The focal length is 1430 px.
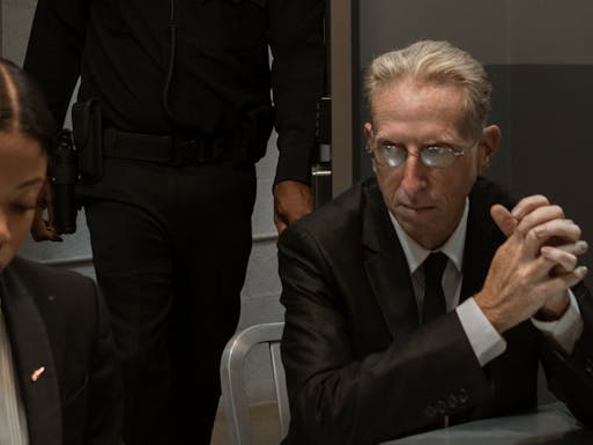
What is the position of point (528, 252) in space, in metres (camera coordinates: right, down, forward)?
(0.32, 0.04, 2.00)

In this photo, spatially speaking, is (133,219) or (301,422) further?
(133,219)

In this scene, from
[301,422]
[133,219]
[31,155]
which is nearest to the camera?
[31,155]

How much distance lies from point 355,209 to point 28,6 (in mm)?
2241

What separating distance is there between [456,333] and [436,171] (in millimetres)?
316

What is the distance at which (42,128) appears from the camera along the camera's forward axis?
177 centimetres

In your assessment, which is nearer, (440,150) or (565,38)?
(440,150)

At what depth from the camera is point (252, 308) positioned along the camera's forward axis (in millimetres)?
4973

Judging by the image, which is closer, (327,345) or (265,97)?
(327,345)

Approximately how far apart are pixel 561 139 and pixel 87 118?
1.20m

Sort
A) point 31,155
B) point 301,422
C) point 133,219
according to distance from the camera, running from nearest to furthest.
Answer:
1. point 31,155
2. point 301,422
3. point 133,219

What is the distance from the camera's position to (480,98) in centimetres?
229

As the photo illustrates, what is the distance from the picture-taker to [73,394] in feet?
6.02

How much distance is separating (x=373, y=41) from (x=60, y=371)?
1866mm

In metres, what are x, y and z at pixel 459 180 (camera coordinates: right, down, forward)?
(0.26, -0.07, 2.26)

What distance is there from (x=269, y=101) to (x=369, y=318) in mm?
1347

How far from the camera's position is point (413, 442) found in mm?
2005

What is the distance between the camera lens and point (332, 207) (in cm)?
233

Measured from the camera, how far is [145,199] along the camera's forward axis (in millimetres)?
3288

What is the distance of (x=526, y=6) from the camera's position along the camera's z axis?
145 inches

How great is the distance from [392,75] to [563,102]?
144cm

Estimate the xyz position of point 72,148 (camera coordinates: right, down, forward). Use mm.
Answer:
(-526, -174, 3341)

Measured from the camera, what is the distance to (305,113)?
343 cm
